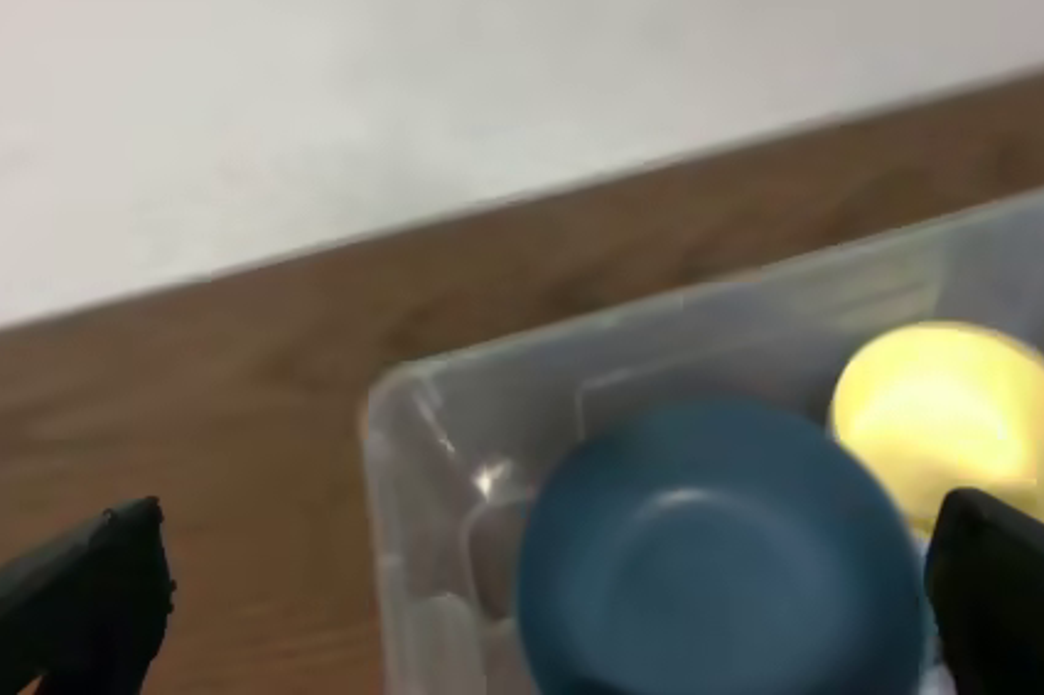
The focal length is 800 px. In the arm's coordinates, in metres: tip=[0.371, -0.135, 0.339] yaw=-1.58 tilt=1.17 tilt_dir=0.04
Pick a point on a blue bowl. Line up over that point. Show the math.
Blue bowl: pixel (713, 546)
Where the gripper would land: below the picture
Gap right in the picture ≈ 0.058 m
Gap up in the picture ≈ 0.109 m
Picture right, in the arm's axes = (cos(yaw), sin(yaw)) = (cos(-1.58), sin(-1.58)) = (-0.009, -1.000)
Picture up, in the arm's axes = (-sin(yaw), cos(yaw)) = (1.000, -0.009)
Move = gap right × picture right + gap up × picture up = 0.058 × (-0.009, -1.000) + 0.109 × (1.000, -0.009) = (0.108, -0.059) m
Target = tip + move = (0.371, -0.135) + (0.108, -0.059) = (0.479, -0.194) m
Distance to move = √(0.108² + (-0.059)²) = 0.123 m
Lined up before moving (within 0.02 m)? 0.123 ≥ 0.02, so no
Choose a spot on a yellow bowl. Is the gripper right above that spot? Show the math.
Yellow bowl: pixel (969, 423)
Where the gripper would land: below the picture
Gap right in the picture ≈ 0.194 m
Gap up in the picture ≈ 0.164 m
Picture right, in the arm's axes = (cos(yaw), sin(yaw)) = (cos(-1.58), sin(-1.58)) = (-0.009, -1.000)
Picture up, in the arm's axes = (-sin(yaw), cos(yaw)) = (1.000, -0.009)
Move = gap right × picture right + gap up × picture up = 0.194 × (-0.009, -1.000) + 0.164 × (1.000, -0.009) = (0.162, -0.195) m
Target = tip + move = (0.371, -0.135) + (0.162, -0.195) = (0.533, -0.330) m
Distance to move = √(0.162² + (-0.195)²) = 0.254 m
Lined up (within 0.02 m)? 0.254 ≥ 0.02, so no
